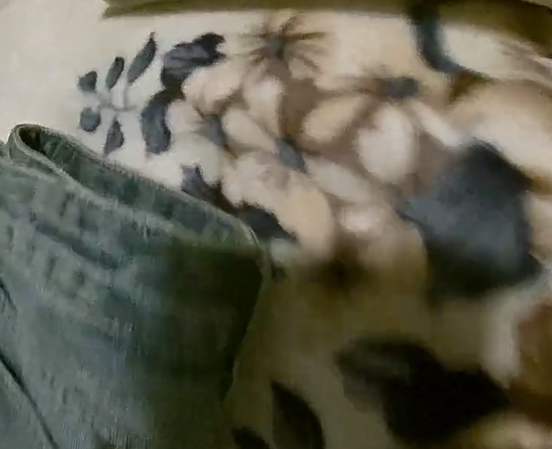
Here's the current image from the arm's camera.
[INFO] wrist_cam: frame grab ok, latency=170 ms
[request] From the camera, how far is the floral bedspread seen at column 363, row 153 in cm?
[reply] Around 15.1 cm.
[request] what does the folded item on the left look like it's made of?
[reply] Denim
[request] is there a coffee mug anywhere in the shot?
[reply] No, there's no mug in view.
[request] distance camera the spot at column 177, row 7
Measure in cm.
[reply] Around 19.8 cm.
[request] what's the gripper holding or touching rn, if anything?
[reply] Can't tell, no gripper visible
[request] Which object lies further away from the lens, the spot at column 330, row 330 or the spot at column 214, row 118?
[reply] The spot at column 214, row 118.
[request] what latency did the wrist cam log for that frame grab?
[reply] 170 ms
